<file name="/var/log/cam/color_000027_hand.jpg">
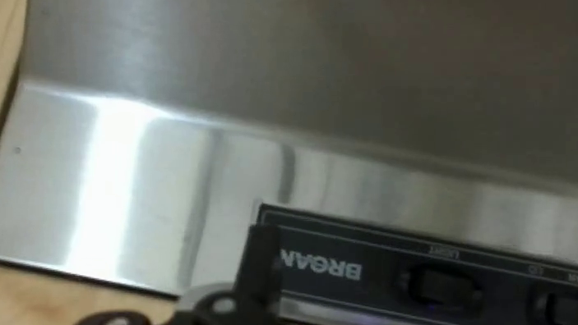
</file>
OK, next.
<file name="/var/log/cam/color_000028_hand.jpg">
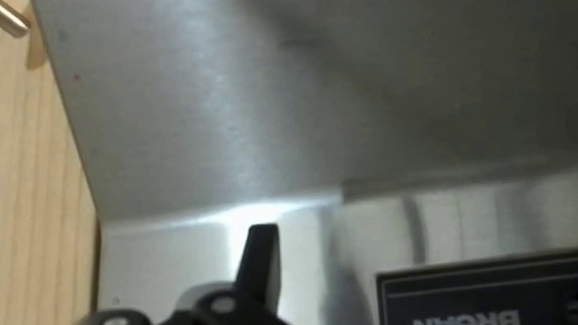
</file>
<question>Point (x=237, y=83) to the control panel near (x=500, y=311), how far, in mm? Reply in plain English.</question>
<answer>About 97 mm, straight-line.</answer>
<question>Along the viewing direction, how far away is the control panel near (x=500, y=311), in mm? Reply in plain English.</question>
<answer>165 mm.</answer>
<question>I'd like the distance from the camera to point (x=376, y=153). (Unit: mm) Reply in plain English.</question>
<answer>Close to 180 mm.</answer>
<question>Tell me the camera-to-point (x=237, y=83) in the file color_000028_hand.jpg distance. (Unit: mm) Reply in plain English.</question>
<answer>That's 165 mm.</answer>
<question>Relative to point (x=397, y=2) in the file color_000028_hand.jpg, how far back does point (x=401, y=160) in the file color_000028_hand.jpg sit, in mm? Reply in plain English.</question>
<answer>Something like 40 mm.</answer>
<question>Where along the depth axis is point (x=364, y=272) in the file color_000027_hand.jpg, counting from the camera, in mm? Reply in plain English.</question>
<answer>Maybe 208 mm.</answer>
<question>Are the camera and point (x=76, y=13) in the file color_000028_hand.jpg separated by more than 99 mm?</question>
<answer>Yes</answer>
